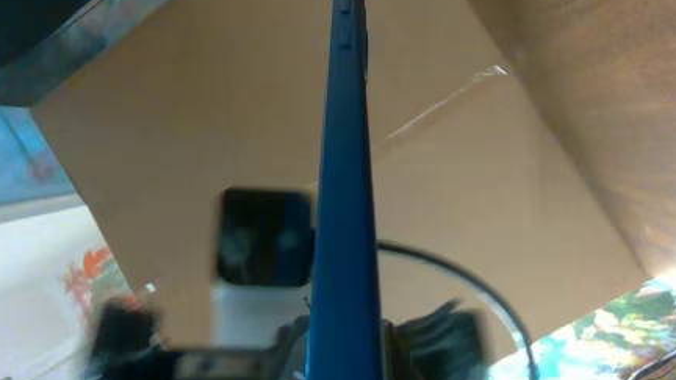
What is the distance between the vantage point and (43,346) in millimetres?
2998

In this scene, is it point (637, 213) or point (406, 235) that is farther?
point (406, 235)

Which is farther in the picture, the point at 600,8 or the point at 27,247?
the point at 27,247

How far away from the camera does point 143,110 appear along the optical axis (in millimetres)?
919

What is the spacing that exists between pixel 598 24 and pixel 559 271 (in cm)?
46.2

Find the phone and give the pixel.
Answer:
[346,158]

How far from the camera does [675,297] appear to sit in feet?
7.135

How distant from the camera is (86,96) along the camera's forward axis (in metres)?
0.946

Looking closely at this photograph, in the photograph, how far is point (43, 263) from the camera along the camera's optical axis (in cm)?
303.2

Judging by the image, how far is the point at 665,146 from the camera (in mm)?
441

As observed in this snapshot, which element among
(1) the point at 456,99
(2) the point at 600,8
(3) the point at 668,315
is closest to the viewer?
(2) the point at 600,8

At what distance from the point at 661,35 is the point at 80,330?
347.0 centimetres

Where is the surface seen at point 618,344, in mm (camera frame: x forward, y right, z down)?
(2227, 1238, 681)

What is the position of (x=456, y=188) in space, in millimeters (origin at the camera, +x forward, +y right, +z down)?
(800, 187, -3)

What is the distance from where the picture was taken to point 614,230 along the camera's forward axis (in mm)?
755

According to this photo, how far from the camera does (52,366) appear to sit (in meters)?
3.016

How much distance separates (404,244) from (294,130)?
26.1cm

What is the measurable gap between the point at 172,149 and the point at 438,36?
19.70 inches
